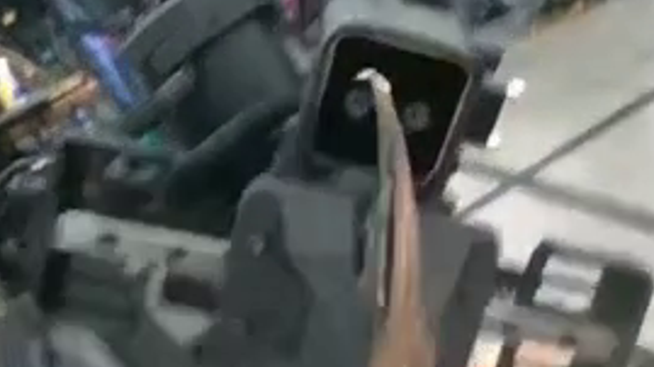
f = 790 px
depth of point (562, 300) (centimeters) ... 25.6
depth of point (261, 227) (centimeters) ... 21.5
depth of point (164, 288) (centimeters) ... 24.4
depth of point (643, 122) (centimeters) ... 320.8
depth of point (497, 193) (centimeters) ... 319.1
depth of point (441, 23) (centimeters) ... 25.6
